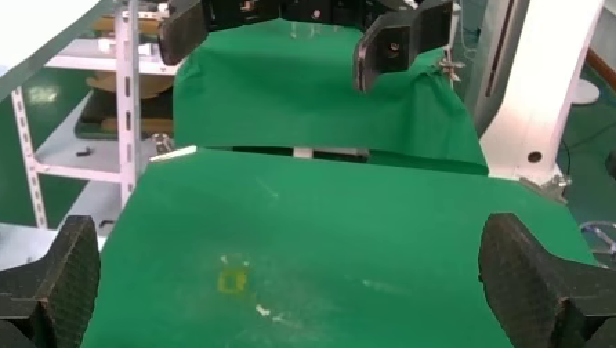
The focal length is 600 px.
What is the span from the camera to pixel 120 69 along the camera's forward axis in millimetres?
754

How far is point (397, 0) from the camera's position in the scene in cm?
30.9

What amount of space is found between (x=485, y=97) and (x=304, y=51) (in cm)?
81.5

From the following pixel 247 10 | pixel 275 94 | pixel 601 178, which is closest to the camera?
pixel 247 10

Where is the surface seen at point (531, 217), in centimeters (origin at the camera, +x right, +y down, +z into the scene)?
(29.7, 5.9, 84.1)

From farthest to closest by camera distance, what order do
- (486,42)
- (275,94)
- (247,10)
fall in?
(486,42)
(275,94)
(247,10)

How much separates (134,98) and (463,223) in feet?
1.534

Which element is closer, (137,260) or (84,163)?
(137,260)

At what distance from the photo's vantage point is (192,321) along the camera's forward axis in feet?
2.026

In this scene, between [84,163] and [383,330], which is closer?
[383,330]

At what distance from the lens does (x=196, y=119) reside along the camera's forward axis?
139.1 centimetres

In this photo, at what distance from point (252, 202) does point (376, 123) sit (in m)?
0.652

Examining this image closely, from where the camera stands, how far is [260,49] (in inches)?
52.13

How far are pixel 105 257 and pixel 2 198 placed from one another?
164.5 cm

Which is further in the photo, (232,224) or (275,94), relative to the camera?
(275,94)

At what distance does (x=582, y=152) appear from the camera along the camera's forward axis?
2.840m

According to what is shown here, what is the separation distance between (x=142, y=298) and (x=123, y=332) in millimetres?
50

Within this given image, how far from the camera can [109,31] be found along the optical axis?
1.610 metres

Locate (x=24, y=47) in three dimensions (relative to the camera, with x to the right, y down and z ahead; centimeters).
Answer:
(-23.7, -10.6, 48.3)

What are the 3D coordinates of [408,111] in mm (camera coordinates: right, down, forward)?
(220, -140, 1384)

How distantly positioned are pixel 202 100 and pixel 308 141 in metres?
0.266

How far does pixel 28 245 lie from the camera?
841 millimetres

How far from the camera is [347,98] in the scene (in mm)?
1371
